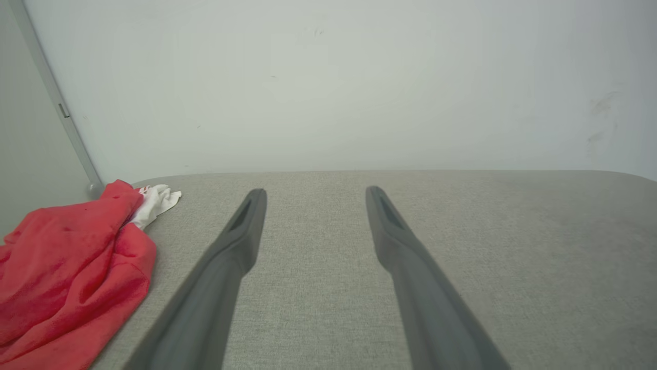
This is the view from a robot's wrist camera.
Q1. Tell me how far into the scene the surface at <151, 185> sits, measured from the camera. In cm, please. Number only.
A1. 47.7

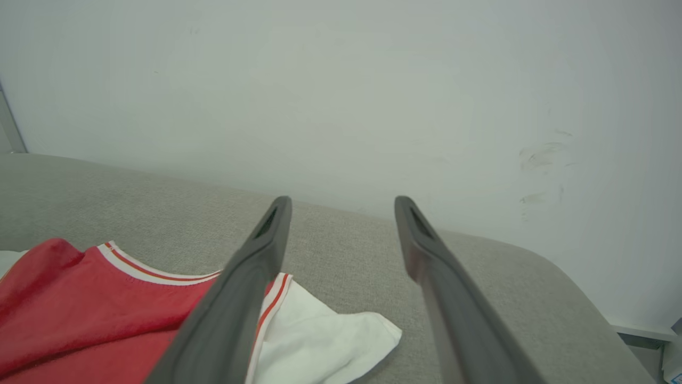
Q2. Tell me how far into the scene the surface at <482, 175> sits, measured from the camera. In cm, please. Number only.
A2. 54.0

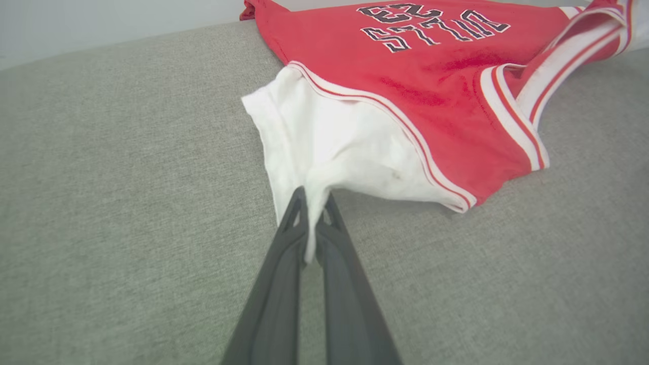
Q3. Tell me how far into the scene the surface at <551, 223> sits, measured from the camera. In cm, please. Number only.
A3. 15.6

